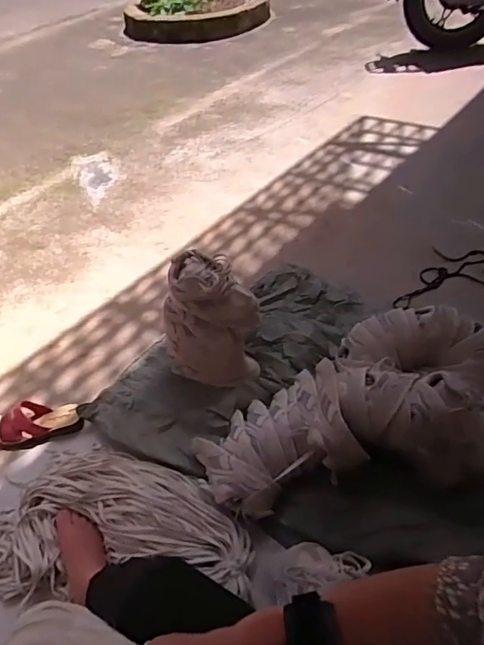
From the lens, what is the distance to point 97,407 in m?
1.19

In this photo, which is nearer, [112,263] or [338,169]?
[112,263]

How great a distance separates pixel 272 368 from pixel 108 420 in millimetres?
433

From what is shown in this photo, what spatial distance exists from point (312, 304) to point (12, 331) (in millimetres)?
890

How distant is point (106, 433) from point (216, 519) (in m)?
0.35

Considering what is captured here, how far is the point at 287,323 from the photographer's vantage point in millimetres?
1386

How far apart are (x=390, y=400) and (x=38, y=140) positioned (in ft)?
7.85

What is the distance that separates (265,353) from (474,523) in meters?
0.60

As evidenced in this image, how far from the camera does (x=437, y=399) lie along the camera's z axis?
0.98 meters

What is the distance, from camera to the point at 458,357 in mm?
1105

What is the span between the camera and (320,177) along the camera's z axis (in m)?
2.16

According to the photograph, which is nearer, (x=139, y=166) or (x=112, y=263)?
(x=112, y=263)

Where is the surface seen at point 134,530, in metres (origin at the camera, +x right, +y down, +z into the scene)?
(-0.200, 0.385, 0.926)

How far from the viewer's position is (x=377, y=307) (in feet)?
4.94

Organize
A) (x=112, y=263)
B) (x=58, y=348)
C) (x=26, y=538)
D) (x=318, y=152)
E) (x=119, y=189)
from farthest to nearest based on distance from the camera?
(x=318, y=152), (x=119, y=189), (x=112, y=263), (x=58, y=348), (x=26, y=538)

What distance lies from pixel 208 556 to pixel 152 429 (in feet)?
1.09

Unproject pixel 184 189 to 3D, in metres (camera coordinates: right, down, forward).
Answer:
(-0.250, -0.575, 2.151)

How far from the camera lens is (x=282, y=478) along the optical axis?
3.507 feet

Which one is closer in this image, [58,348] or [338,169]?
[58,348]

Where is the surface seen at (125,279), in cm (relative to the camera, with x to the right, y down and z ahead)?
(-39.6, -14.6, 168.0)

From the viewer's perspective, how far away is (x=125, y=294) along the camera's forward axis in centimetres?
162.2

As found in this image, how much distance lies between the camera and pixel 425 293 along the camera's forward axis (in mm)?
1601

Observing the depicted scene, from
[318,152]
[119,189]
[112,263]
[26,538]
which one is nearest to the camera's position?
[26,538]
